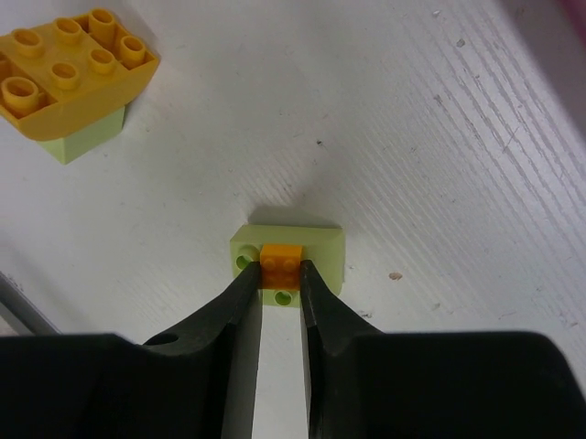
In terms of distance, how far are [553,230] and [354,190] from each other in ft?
0.267

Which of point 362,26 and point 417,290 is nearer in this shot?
point 362,26

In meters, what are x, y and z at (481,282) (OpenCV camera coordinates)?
(0.083, 0.027, 0.160)

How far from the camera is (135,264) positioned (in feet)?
0.660

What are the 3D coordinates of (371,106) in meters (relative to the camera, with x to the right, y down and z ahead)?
(0.030, -0.046, 0.143)

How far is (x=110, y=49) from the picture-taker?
149 mm

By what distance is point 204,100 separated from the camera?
0.157 m

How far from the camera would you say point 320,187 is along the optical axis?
0.160m

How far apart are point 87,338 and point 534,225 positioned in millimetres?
162

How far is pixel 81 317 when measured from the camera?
0.749ft

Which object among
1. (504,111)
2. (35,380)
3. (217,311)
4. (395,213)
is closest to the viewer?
(35,380)

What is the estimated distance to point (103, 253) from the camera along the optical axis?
204 millimetres

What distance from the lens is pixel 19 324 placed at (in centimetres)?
24.4

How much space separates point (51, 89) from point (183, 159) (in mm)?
59

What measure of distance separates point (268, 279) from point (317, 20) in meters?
0.102

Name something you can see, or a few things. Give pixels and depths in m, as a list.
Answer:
- small orange brick [280, 257]: 0.144 m
- counter [412, 138]: 0.144 m
- lime green brick [324, 252]: 0.153 m

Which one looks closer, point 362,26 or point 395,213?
point 362,26

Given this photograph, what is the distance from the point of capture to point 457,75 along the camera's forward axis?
5.19 inches
